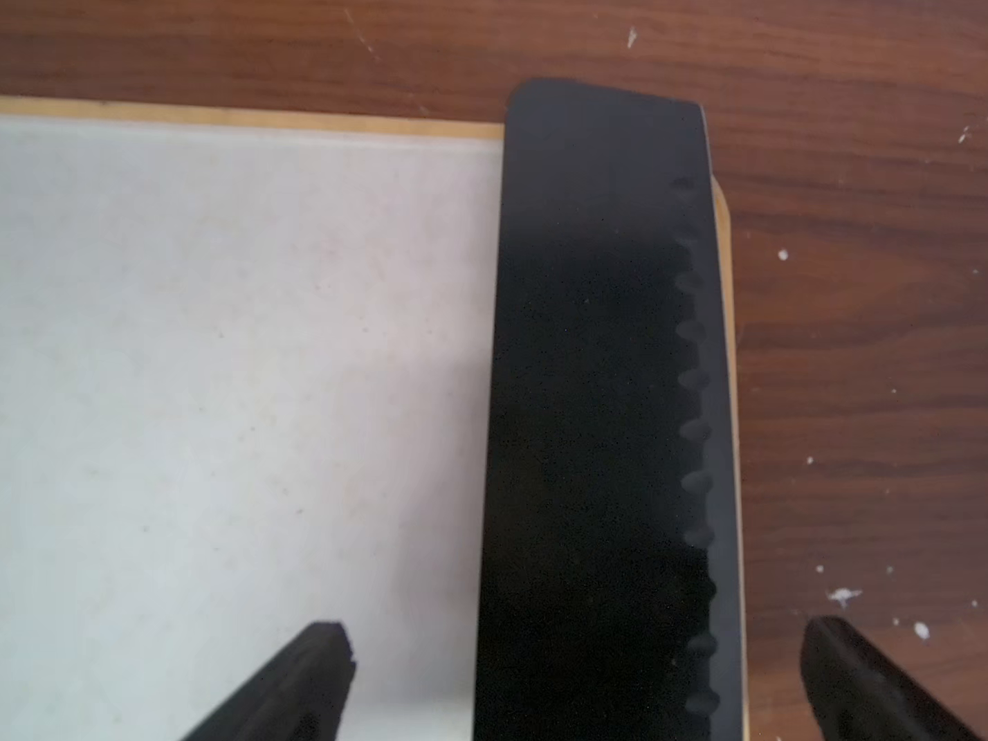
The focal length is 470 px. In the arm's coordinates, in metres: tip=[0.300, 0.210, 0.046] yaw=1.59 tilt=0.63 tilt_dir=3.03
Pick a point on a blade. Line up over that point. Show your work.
Blade: pixel (596, 381)
Spot straight below the gripper: (550, 597)
Error right in the picture ≈ 0.011 m
Error up in the picture ≈ 0.051 m
Picture right, in the arm's axes = (cos(yaw), sin(yaw)) = (cos(1.59), sin(1.59)) = (-0.019, 1.000)
Picture up, in the arm's axes = (-sin(yaw), cos(yaw)) = (-1.000, -0.019)
Move = error right × picture right + error up × picture up = 0.011 × (-0.019, 1.000) + 0.051 × (-1.000, -0.019) = (-0.051, 0.010) m
New position = tip + move = (0.300, 0.210) + (-0.051, 0.010) = (0.249, 0.220) m
Distance to move = √((-0.051)² + 0.010²) = 0.052 m
Lined up to begin with (within 0.02 m)? 0.052 ≥ 0.02, so no
